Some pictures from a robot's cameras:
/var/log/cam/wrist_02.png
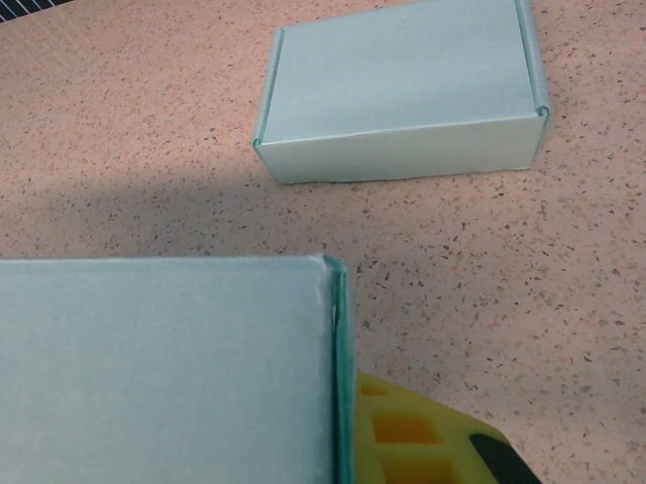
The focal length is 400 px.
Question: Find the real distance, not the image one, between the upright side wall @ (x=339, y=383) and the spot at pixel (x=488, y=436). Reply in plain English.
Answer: About 2.7 cm.

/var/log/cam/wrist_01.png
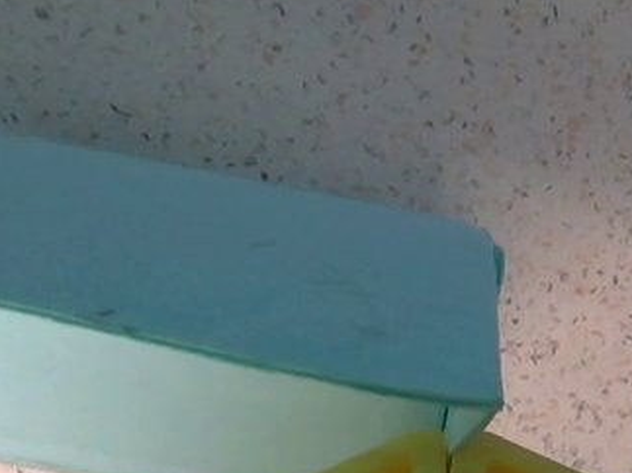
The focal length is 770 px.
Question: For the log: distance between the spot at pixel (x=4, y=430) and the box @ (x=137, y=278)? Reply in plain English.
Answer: 3.8 cm

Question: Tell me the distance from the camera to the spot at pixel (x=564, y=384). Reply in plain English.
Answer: Looks like 20.7 cm.

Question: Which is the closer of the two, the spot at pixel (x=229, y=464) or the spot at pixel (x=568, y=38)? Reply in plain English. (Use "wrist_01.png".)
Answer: The spot at pixel (x=229, y=464) is in front.

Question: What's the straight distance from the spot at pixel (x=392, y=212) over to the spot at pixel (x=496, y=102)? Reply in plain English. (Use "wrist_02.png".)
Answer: I get 7.7 cm.

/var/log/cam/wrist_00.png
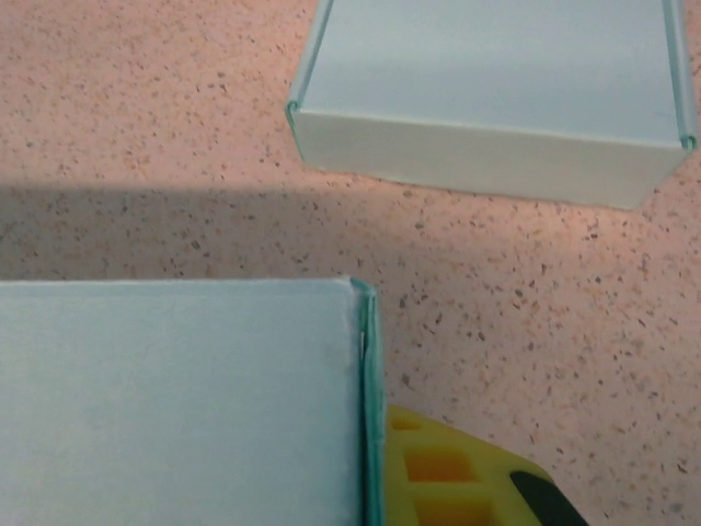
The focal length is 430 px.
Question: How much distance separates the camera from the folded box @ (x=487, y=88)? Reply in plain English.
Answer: 16.6 cm from the camera.

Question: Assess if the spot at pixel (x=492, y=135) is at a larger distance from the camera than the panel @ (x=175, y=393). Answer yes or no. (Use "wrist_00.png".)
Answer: yes

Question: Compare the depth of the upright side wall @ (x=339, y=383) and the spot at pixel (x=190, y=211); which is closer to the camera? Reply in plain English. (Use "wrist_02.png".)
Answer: The upright side wall @ (x=339, y=383) is in front.

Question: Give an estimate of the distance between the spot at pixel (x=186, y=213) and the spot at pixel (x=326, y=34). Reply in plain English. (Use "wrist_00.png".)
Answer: Around 10.4 cm.

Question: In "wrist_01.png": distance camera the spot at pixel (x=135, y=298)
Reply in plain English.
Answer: The depth is 8.8 cm.

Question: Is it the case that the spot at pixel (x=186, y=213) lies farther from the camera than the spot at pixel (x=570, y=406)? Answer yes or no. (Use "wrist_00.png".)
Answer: yes

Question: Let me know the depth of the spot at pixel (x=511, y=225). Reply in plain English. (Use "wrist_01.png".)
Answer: About 20.7 cm from the camera.

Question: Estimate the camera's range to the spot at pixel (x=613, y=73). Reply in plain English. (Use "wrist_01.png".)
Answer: 20.3 cm or so.

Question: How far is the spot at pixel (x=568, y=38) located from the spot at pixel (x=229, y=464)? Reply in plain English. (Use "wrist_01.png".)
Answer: Best guess: 15.3 cm.

